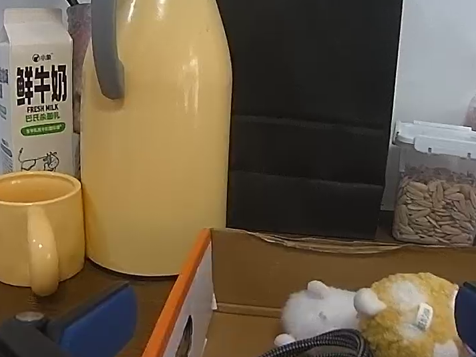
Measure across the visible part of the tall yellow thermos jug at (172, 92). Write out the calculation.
Physical span ≈ 13.0 cm
Endpoints: (82, 91), (230, 94)
Span in the image = √((230 − 82)² + (94 − 91)²) = 148 px
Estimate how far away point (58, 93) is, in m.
0.480
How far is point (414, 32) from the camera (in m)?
0.620
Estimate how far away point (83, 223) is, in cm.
41.2
